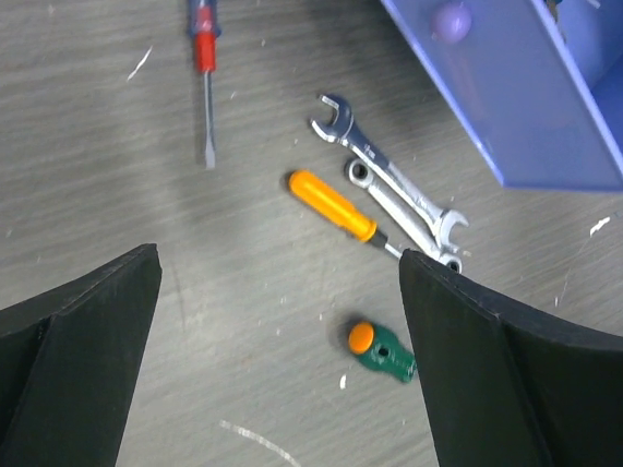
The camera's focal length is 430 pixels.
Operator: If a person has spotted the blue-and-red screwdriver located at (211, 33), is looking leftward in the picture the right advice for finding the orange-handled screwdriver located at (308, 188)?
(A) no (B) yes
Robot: A
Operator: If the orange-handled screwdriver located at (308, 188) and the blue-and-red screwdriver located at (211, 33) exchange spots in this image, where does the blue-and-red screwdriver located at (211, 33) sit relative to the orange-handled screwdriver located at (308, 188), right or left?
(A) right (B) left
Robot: A
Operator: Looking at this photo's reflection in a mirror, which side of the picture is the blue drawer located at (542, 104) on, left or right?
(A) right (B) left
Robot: B
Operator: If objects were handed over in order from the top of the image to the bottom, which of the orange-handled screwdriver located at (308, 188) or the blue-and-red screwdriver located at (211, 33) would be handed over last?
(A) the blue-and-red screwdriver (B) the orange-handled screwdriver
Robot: B
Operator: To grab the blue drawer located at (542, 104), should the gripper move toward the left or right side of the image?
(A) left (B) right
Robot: B
